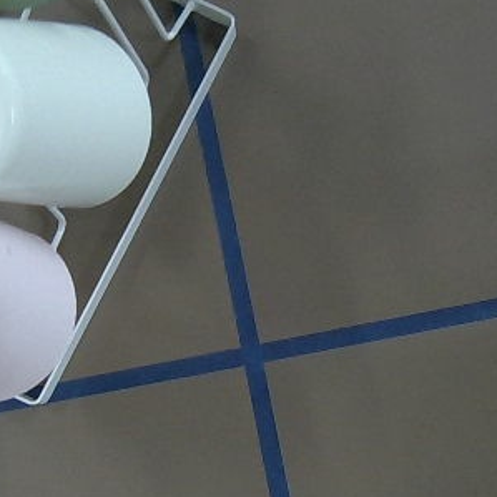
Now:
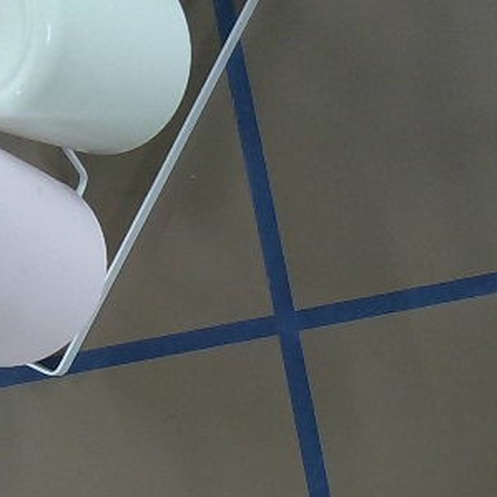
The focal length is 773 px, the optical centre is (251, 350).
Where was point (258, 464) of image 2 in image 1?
[225, 487]
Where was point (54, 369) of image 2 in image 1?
[35, 399]
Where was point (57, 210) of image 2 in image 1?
[26, 268]
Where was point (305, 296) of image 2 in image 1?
[269, 330]
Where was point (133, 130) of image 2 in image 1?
[99, 190]
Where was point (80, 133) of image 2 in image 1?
[51, 196]
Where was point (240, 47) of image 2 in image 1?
[208, 99]
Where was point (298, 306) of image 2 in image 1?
[262, 340]
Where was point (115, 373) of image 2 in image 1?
[93, 402]
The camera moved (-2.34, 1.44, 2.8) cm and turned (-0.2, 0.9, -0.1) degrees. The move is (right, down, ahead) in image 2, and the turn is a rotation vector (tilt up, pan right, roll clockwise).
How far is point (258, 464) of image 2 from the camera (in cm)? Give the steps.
Match in image 1: (225, 487)
Lens distortion: small
Corrected for the turn = (225, 487) rotated by (0.2, -0.9, 0.1) degrees = (213, 484)
Disparity in x = 213 - 258 = -45 px
Pixels from centre = 213 - 251 = -38 px
Depth = (focal length * move right - pixels from centre * move ahead) / disparity = (773 * (-2.34) - (-38) * 2.8) / (-45) = (-1808.82 - (-106.4)) / (-45) = -1702.42 / (-45) = 37.8 cm
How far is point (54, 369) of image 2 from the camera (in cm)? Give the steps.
Match in image 1: (35, 399)
Lens distortion: small
Corrected for the turn = (35, 399) rotated by (0.2, -0.9, 0.1) degrees = (22, 396)
Disparity in x = 22 - 54 = -32 px
Pixels from centre = 22 - 251 = -229 px
Depth = (focal length * move right - pixels from centre * move ahead) / disparity = (773 * (-2.34) - (-229) * 2.8) / (-32) = (-1808.82 - (-641.2)) / (-32) = -1167.62 / (-32) = 36.5 cm
